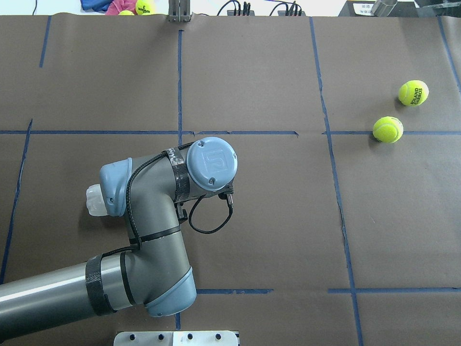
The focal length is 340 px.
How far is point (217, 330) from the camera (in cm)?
71.6
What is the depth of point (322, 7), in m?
1.194
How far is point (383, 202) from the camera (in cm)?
83.1
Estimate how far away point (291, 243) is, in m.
0.796
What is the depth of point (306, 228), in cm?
81.1
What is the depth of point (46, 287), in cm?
44.6
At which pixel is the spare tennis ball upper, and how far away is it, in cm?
(142, 7), 112.4 cm
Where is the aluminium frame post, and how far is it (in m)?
(178, 10), 0.990 m
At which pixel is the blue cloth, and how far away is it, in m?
(101, 6), 1.171 m
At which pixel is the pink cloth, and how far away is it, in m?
(116, 6), 1.159 m
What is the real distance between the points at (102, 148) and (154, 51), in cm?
33.7
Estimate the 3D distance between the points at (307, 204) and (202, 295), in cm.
33.6
